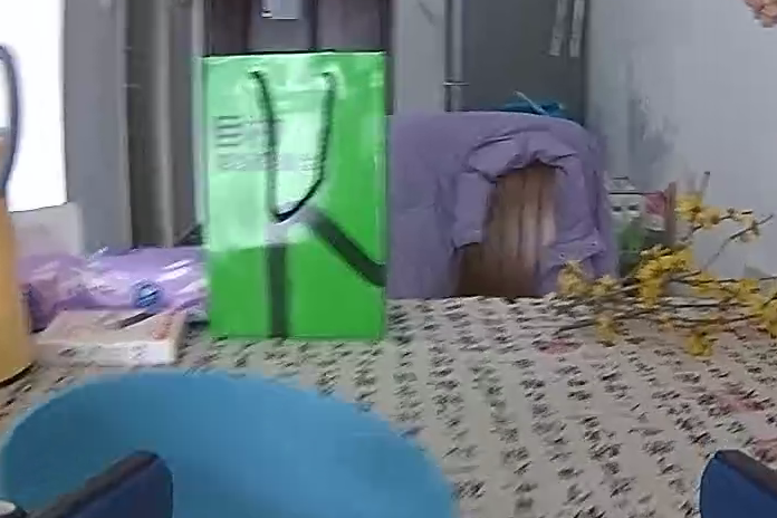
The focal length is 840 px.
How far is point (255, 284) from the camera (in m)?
0.78
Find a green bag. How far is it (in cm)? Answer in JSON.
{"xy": [296, 126], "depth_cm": 75.5}
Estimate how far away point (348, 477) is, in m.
0.30
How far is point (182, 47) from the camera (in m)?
4.54
